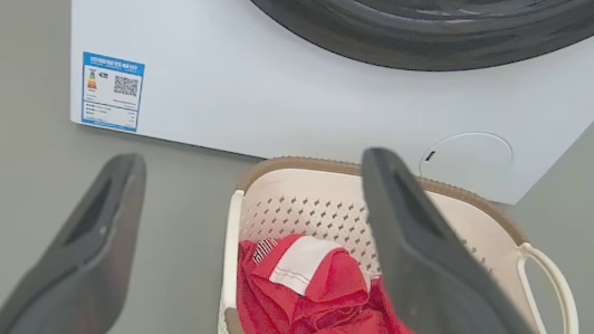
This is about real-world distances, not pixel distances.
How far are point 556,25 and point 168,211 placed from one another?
0.502m

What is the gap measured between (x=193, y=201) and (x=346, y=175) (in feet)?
0.774

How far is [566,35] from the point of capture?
0.585m

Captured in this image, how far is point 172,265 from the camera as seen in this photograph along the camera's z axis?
65.4cm

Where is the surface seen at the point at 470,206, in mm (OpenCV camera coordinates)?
(194, 43, 625)

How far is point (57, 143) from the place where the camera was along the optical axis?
0.740 meters

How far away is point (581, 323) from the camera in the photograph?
30.28 inches

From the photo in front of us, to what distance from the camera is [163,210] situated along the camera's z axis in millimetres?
702

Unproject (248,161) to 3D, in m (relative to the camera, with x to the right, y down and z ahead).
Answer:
(-0.071, -0.009, 0.800)

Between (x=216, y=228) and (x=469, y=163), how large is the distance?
1.228 feet

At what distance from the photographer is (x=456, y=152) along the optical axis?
780mm

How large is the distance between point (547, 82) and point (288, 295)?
413 millimetres

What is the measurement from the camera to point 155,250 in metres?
0.660

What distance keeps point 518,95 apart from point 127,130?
0.519 m

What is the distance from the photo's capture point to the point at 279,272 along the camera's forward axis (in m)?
0.590

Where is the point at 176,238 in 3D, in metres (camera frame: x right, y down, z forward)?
(-0.150, 0.089, 0.682)

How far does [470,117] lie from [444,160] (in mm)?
88

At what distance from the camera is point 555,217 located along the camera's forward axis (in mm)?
917
